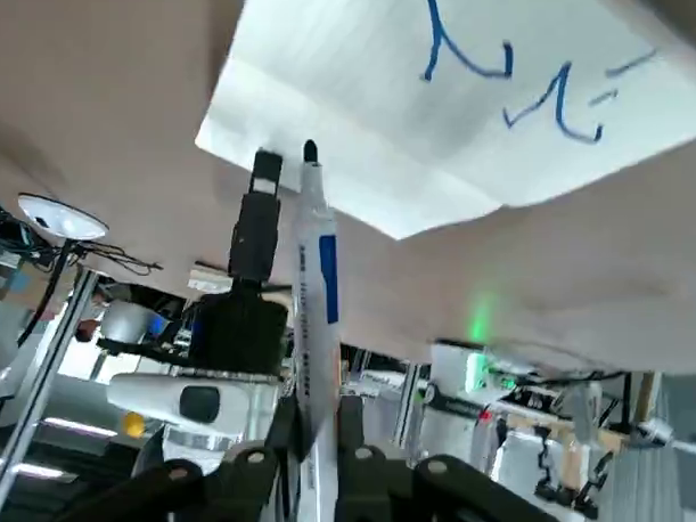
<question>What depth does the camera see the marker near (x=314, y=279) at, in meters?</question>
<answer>Approximately 0.129 meters</answer>
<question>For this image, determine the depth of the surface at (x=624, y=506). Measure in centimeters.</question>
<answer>Approximately 265.2 centimeters</answer>
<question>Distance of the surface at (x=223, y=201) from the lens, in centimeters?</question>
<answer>Approximately 49.8 centimeters</answer>
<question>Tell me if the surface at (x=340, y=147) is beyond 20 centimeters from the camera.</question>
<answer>Yes</answer>
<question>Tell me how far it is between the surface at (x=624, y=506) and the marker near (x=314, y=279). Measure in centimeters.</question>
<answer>Approximately 337.5 centimeters</answer>
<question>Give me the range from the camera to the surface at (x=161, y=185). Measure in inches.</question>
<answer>Approximately 19.9 inches</answer>
